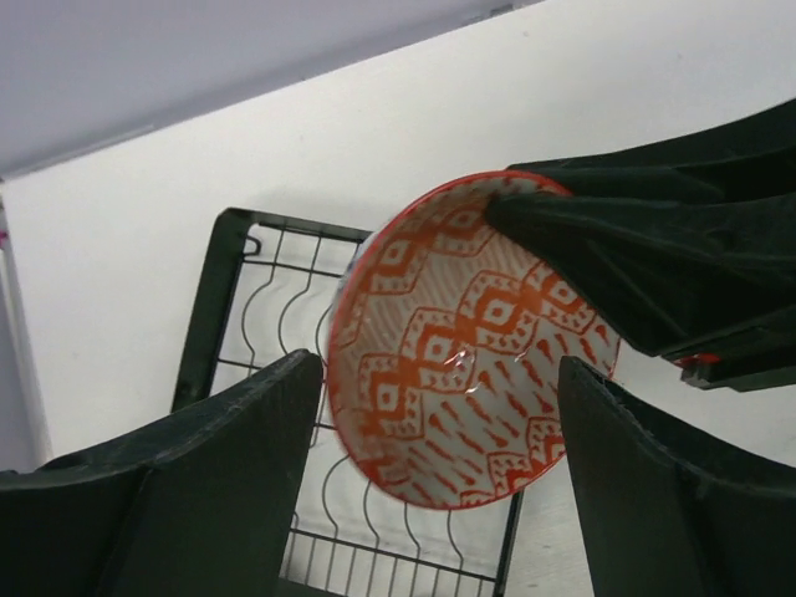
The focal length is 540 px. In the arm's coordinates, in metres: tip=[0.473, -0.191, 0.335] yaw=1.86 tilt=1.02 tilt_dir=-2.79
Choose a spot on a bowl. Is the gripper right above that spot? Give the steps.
Bowl: at (465, 336)
Where the gripper would land: (463, 370)
Offset right in the image: about 0.001 m
Offset up in the image: about 0.013 m
Image right, in the arm's axes = (cos(yaw), sin(yaw)) = (cos(1.86), sin(1.86)) = (-0.285, 0.958)
Image up, in the arm's axes = (-sin(yaw), cos(yaw)) = (-0.958, -0.285)
Move = offset right * image right + offset up * image up = 0.001 * (-0.285, 0.958) + 0.013 * (-0.958, -0.285) = (-0.013, -0.003) m
New position = tip + move = (0.473, -0.191) + (-0.013, -0.003) = (0.460, -0.194) m
Distance to move = sqrt((-0.013)^2 + (-0.003)^2) = 0.013 m
Lined up (within 0.02 m)? 0.013 < 0.02, so yes
